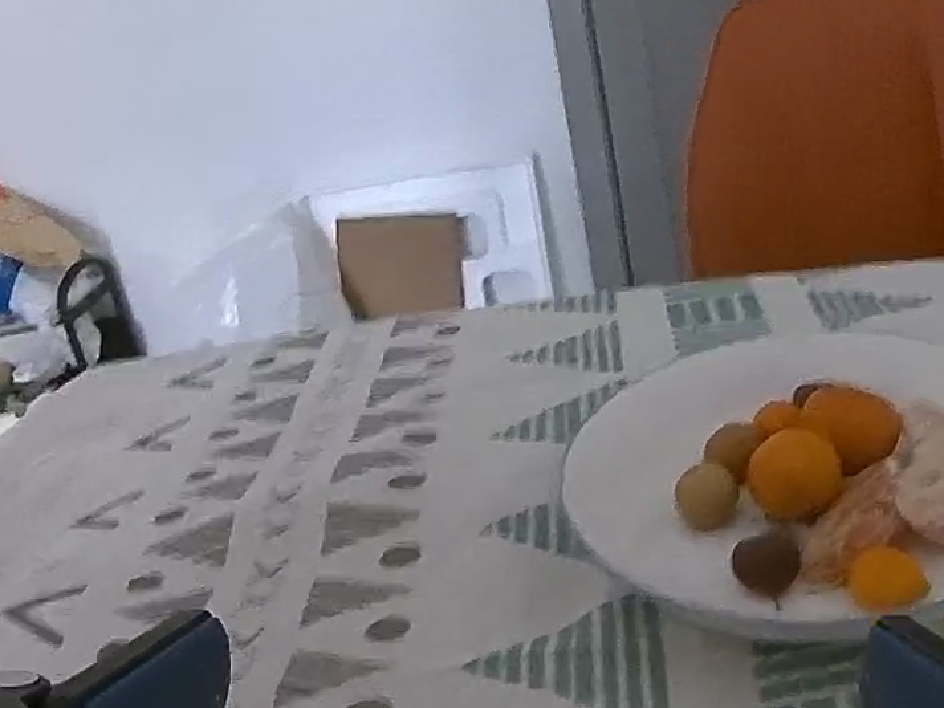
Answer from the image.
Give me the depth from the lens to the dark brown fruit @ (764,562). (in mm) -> 354 millimeters.
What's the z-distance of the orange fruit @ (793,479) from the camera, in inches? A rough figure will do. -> 15 inches.
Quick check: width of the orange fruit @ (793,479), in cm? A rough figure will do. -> 4 centimeters.
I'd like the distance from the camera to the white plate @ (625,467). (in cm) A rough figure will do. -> 42 centimeters.
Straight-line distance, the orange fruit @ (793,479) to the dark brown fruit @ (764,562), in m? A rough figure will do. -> 0.04 meters.
